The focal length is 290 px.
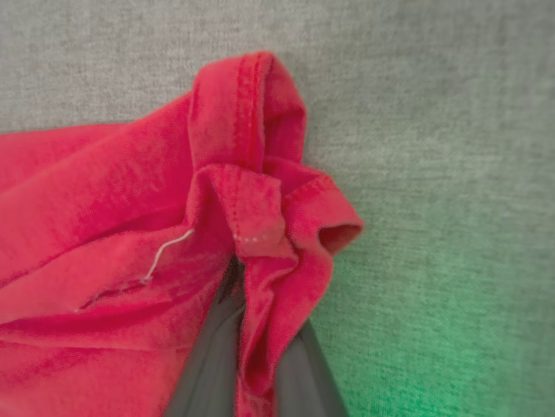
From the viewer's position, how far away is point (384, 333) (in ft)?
0.28

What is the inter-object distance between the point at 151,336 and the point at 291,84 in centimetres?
8.6

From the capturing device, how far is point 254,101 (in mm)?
69

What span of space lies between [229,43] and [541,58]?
8.3 cm

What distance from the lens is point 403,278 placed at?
82 millimetres

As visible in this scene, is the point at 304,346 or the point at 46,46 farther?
the point at 46,46

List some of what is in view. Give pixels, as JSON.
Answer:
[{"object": "garment", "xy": [52, 231]}]

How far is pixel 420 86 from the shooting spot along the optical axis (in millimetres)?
79

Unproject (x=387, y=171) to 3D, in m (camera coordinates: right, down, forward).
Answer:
(0.030, -0.010, 0.081)

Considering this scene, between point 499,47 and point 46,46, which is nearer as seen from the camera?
point 499,47

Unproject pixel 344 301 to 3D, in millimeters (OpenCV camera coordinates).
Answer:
(20, 27, 85)

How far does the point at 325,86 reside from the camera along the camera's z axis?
83 mm

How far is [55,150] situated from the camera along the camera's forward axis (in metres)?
0.10

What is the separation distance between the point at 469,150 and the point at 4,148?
0.16 meters

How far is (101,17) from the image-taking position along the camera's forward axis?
0.10m

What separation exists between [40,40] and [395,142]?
0.14 m

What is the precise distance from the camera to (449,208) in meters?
0.08
